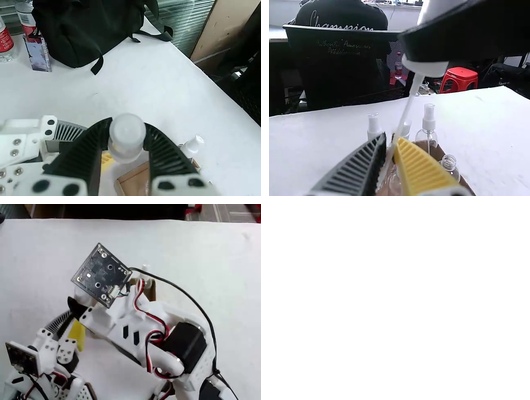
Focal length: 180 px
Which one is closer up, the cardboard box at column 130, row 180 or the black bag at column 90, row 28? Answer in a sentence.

That would be the cardboard box.

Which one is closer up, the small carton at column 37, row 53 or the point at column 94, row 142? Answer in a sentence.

That would be the point at column 94, row 142.

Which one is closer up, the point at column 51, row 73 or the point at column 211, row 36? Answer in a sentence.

That would be the point at column 51, row 73.

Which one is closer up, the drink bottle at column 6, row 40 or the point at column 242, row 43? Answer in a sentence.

That would be the drink bottle at column 6, row 40.

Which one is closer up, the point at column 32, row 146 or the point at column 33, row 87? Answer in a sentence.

That would be the point at column 32, row 146.

